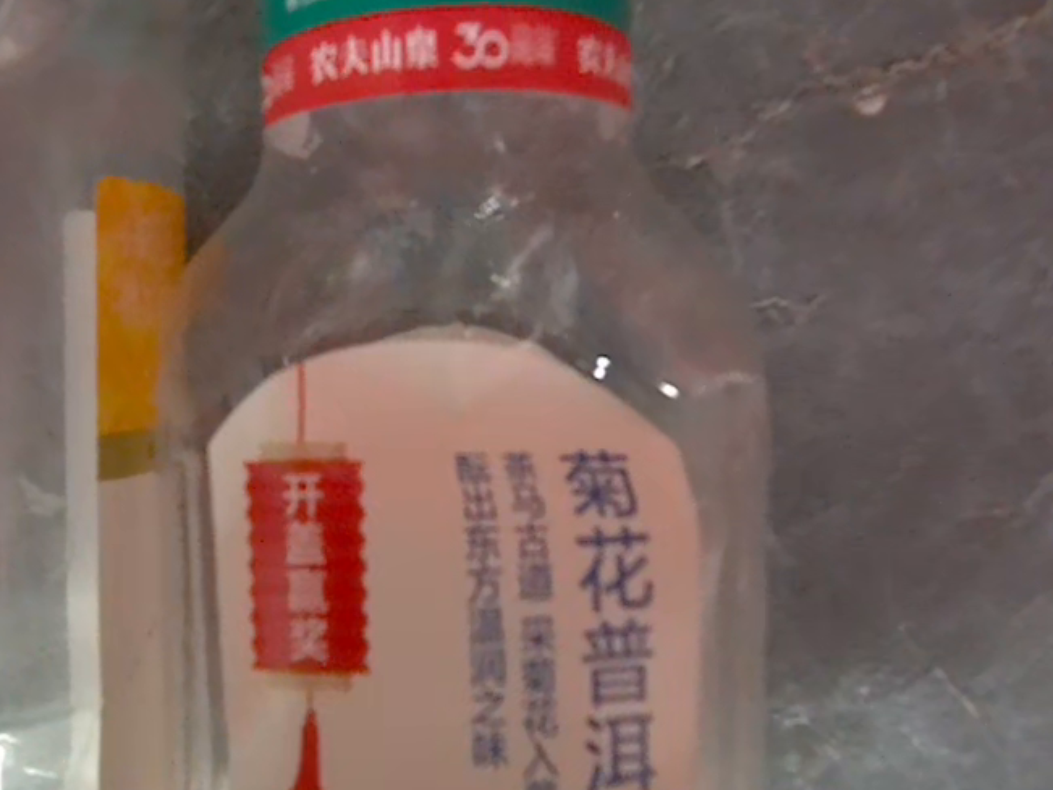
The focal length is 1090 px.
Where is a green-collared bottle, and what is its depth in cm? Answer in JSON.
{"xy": [474, 418], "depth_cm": 9.7}
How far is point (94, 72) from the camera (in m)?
0.108
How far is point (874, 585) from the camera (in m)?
0.157
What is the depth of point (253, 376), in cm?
9.7
